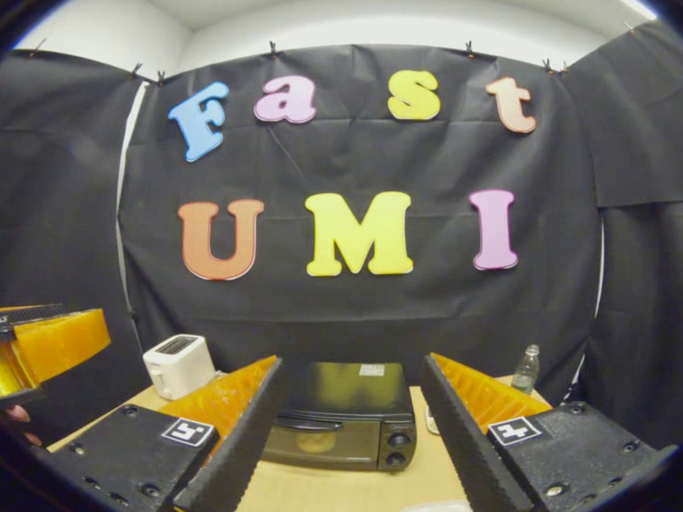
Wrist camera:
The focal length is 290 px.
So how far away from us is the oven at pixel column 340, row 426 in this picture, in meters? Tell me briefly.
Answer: 0.368 meters or so.
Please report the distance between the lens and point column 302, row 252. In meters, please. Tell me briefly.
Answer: About 0.926 meters from the camera.
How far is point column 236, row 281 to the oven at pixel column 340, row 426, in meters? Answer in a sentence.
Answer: It comes to 0.674 meters.
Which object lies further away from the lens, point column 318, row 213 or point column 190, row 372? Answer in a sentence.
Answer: That would be point column 318, row 213.
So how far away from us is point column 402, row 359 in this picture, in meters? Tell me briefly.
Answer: Somewhere near 0.872 meters.
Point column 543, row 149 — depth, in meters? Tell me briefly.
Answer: Roughly 0.785 meters from the viewpoint.
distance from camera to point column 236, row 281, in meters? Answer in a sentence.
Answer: Its depth is about 0.904 meters.
